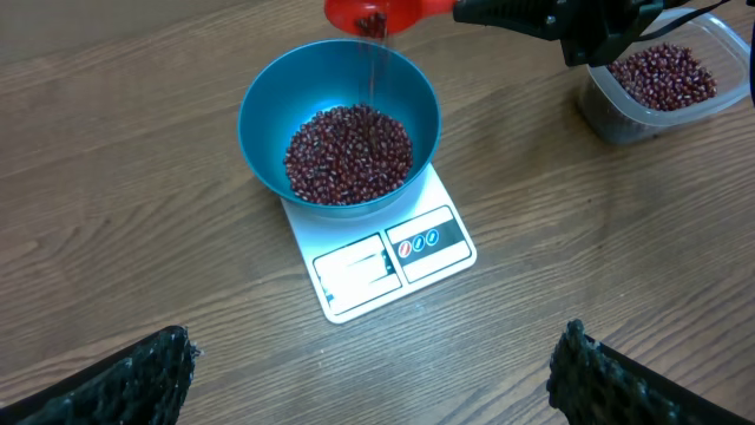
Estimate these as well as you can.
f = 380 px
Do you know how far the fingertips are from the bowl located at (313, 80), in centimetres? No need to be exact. Distance is 32 cm.
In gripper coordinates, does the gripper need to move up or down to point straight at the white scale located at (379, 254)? Move the gripper down.
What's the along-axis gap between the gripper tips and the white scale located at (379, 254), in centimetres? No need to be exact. Estimated 23 cm.
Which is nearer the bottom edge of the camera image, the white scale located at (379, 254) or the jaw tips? The jaw tips are closer to the bottom edge than the white scale located at (379, 254).
